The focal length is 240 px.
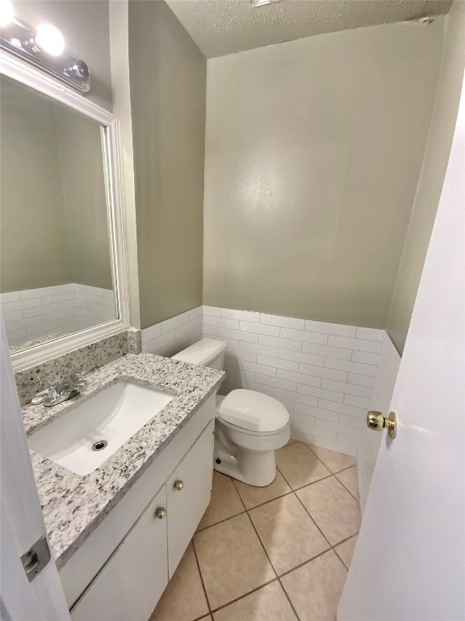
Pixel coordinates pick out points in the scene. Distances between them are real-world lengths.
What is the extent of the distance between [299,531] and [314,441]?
0.60 metres

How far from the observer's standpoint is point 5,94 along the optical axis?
2.60 feet

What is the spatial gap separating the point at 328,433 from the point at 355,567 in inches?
38.0

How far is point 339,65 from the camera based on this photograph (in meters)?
1.26

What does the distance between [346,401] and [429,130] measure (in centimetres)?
153

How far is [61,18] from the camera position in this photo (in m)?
0.82

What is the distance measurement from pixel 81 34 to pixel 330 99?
1.16m

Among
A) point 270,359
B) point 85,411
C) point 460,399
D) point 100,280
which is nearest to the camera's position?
point 460,399

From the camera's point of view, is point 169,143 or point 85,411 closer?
point 85,411

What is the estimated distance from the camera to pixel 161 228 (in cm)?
130

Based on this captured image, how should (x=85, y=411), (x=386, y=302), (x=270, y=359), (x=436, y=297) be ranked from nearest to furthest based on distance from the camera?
(x=436, y=297), (x=85, y=411), (x=386, y=302), (x=270, y=359)

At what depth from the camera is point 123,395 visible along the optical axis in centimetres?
104

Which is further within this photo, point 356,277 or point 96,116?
point 356,277

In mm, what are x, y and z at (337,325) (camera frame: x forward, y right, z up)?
(1529, 654, -93)

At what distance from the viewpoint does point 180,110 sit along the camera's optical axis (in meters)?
1.32

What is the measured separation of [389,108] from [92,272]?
168 cm

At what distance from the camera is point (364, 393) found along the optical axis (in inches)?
60.3

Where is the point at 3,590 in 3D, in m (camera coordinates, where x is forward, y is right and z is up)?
(0.26, -0.24, -0.29)

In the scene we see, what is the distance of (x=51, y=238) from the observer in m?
1.06

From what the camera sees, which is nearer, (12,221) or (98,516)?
(98,516)

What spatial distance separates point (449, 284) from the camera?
0.44m

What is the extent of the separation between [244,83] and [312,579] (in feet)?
8.28

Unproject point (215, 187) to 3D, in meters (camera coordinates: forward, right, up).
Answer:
(1.61, -0.11, 0.80)
